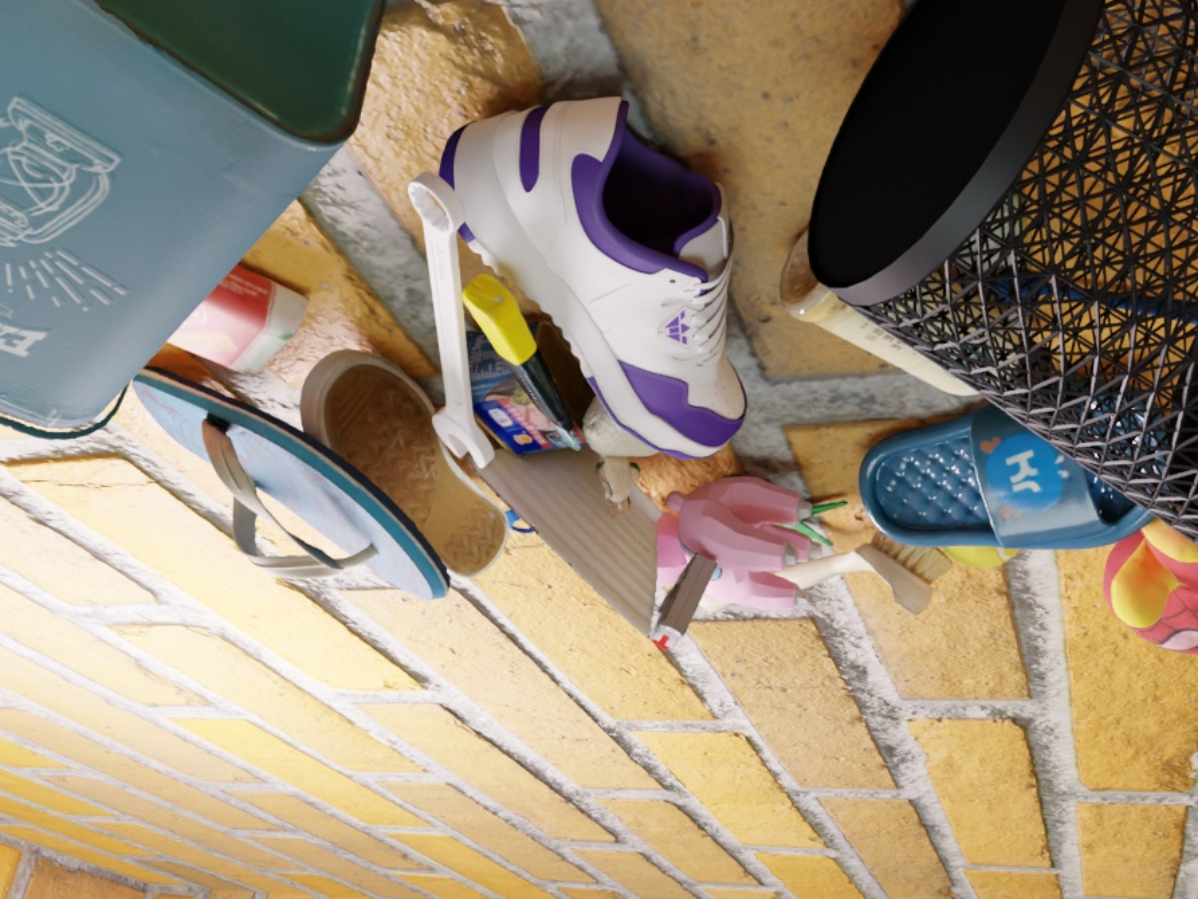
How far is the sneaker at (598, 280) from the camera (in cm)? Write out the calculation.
Edges: (619, 98), (619, 428)
Actual size across the view ≈ 17.3 cm
Apparent size = 428 − 98 = 330 px
Focal length ≈ 1230 px
Depth = focal length × actual size ÷ apparent size = 1230 × 17.3 ÷ 330 = 64.5 cm
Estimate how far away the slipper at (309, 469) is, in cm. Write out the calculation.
Edges: (141, 371), (448, 577)
Actual size across the view ≈ 24.3 cm
Apparent size = √((448 − 141)² + (577 − 371)²) = 370 px
Depth = focal length × actual size ÷ apparent size = 1230 × 24.3 ÷ 370 = 80.8 cm
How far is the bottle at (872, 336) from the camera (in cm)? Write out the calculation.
Edges: (798, 236), (972, 396)
Actual size across the view ≈ 13.0 cm
Apparent size = √((972 − 798)² + (396 − 236)²) = 236 px
Depth = focal length × actual size ÷ apparent size = 1230 × 13.0 ÷ 236 = 67.8 cm
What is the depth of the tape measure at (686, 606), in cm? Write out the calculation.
Edges: (705, 555), (657, 647)
Actual size across the view ≈ 7.3 cm
Apparent size = √((705 − 657)² + (647 − 555)²) = 104 px
Depth = focal length × actual size ÷ apparent size = 1230 × 7.3 ÷ 104 = 86.3 cm
